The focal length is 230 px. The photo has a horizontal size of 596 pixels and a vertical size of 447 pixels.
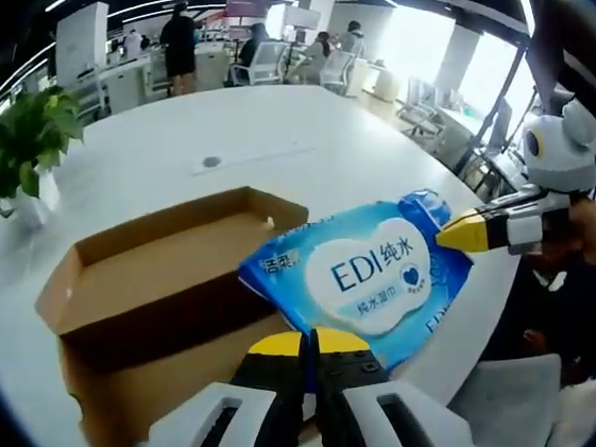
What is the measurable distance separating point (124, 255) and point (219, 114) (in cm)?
54.1

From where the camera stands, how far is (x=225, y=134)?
0.533m

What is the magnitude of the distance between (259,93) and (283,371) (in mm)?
952

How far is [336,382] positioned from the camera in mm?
61

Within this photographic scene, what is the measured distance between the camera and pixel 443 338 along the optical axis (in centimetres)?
25.2

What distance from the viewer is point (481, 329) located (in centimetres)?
26.1

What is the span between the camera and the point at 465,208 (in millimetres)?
495

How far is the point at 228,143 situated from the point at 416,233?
1.547 feet

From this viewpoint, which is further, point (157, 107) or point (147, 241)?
point (157, 107)

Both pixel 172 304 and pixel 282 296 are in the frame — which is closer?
pixel 282 296

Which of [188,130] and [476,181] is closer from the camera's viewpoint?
[188,130]

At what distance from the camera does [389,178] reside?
505 mm

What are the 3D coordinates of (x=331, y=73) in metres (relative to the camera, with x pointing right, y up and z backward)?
(0.427, 2.016, -2.504)

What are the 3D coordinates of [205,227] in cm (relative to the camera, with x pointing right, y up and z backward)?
(-13.3, -0.5, -30.4)

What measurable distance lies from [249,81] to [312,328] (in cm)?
264.1

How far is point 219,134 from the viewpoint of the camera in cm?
53.0

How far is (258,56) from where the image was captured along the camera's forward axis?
6.350ft

